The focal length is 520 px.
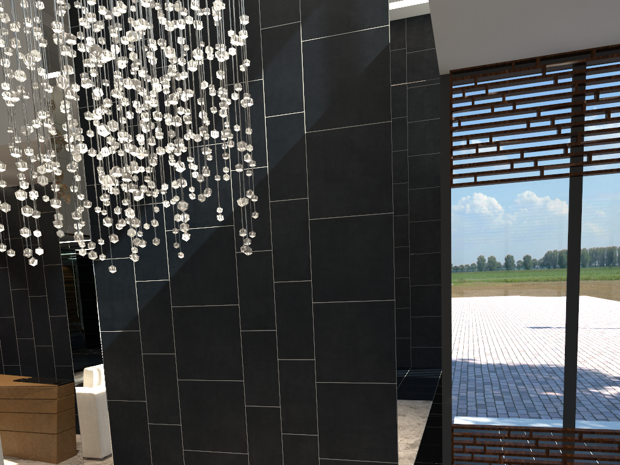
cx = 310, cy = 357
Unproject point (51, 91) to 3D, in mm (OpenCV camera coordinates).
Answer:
(-1376, -1418, 2775)

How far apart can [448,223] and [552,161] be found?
0.66 m

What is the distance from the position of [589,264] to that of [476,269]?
2.07ft

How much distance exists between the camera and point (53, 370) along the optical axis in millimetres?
5952

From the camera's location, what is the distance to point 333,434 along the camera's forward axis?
3.69 m

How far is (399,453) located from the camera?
141 inches

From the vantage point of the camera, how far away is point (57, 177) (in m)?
4.04

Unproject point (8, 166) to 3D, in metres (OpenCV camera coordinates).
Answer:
(-2.79, -1.77, 4.83)

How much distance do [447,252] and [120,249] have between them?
242 centimetres

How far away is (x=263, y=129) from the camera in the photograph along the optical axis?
352 centimetres

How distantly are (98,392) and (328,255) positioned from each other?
2.20 metres

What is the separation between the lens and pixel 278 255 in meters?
3.62

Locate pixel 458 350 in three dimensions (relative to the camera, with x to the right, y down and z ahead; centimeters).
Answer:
(95, -5, 336)

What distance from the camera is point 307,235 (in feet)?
11.6

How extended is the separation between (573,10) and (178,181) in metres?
2.00

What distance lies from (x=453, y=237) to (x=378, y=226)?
1.58 feet

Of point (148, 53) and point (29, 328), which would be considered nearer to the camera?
point (148, 53)

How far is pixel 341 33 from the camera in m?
3.28

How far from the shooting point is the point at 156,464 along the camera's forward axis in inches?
164

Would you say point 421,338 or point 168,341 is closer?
point 421,338

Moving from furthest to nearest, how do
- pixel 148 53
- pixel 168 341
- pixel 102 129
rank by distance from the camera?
1. pixel 168 341
2. pixel 148 53
3. pixel 102 129

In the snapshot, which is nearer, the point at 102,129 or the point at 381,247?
the point at 102,129

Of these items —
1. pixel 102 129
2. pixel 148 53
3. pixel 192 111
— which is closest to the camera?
pixel 102 129
